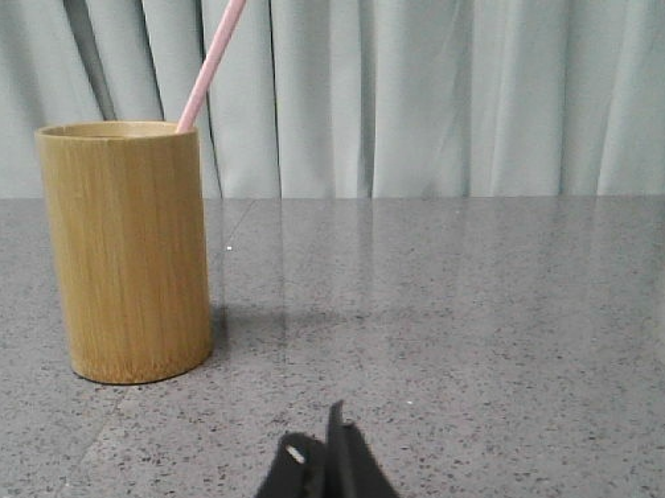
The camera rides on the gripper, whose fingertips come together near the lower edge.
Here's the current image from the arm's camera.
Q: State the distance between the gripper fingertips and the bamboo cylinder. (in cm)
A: It's 23.4 cm.
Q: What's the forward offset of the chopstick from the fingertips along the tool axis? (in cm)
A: Roughly 25.1 cm ahead of the tips.
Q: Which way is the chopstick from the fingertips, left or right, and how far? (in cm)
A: Looks like 5.4 cm to the left.
